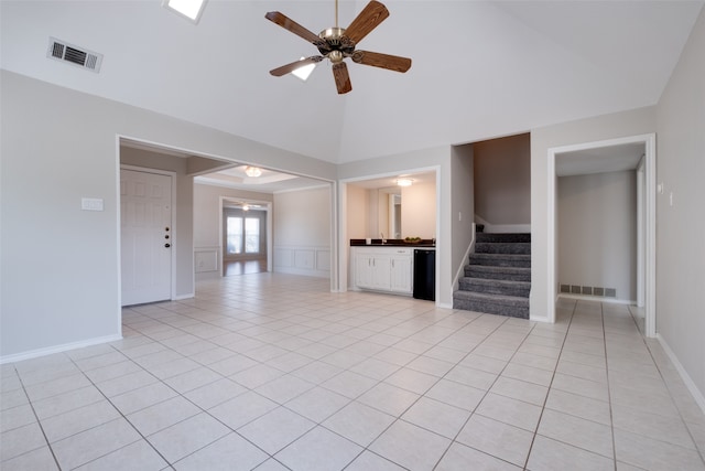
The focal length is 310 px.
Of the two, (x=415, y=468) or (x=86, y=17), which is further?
(x=86, y=17)

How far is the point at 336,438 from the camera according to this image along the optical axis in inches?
68.8

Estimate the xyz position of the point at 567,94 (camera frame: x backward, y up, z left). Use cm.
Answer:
(-362, 162, -248)

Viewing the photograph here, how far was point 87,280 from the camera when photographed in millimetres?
3256

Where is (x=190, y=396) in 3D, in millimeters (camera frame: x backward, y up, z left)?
(-2211, -1131, 1142)

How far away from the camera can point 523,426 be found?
1.86 metres

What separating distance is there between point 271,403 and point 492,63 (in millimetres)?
4084

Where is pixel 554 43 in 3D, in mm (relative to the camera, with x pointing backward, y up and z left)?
(-3172, 1933, -2039)

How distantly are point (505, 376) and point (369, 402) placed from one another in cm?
117

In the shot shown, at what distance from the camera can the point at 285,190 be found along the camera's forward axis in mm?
9703

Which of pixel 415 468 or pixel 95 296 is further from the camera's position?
pixel 95 296

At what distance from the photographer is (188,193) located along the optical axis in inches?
233

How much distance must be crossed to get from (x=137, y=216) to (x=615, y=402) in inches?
249

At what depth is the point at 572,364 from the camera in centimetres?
276

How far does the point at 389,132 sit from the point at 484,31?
205cm

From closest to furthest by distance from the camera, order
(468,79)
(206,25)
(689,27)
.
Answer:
(689,27) < (206,25) < (468,79)

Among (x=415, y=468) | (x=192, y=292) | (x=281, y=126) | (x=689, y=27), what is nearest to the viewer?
(x=415, y=468)

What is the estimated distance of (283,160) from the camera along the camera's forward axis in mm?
5336

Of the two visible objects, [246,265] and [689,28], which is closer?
[689,28]

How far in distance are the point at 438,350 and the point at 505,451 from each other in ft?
4.82

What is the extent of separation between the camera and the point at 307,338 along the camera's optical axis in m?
3.48

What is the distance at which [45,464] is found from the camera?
156 cm

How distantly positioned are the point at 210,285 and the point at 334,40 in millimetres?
6557
